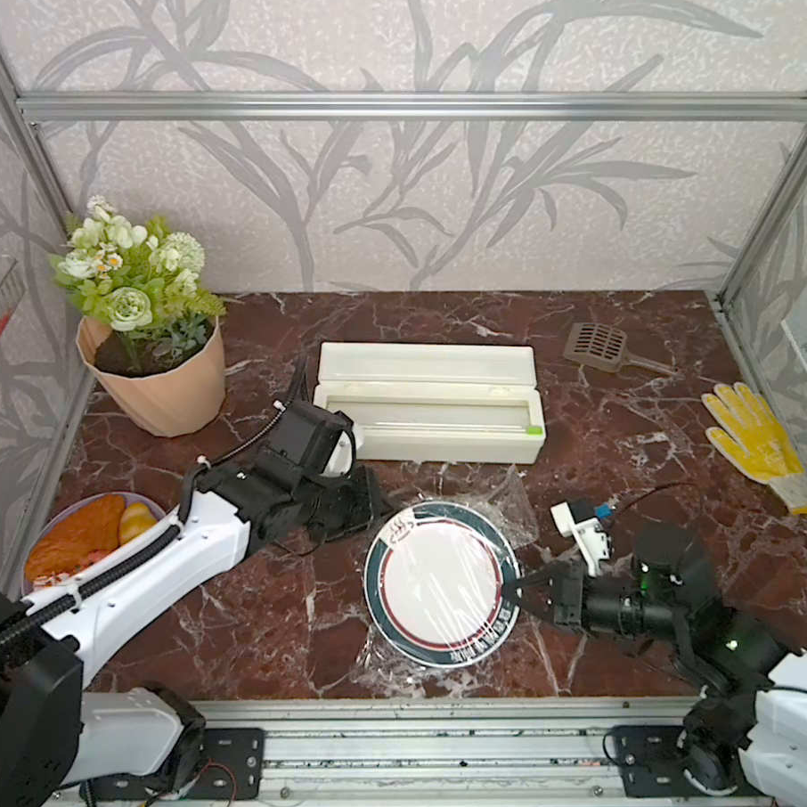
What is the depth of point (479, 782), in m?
0.742
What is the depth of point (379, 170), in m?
1.075
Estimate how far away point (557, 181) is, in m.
1.095
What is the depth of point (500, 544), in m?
0.765
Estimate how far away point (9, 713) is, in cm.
40.9
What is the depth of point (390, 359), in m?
1.028
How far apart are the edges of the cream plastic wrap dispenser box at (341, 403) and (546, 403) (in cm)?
30.8
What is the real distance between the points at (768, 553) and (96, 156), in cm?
116.7
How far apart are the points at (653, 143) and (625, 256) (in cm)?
23.8
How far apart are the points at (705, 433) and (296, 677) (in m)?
0.712
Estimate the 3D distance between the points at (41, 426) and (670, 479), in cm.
100.0
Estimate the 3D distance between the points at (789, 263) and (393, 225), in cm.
67.5
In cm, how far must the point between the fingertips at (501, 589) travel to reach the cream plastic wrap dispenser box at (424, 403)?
30.4
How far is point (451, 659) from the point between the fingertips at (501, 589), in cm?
9.6
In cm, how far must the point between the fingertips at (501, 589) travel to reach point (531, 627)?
14.2
